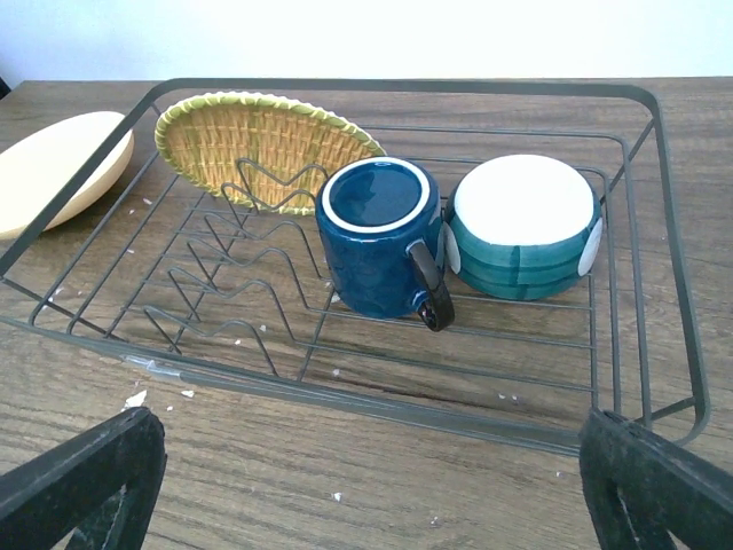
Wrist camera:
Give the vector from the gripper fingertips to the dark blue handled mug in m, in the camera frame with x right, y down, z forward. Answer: [0.008, -0.078, 0.192]
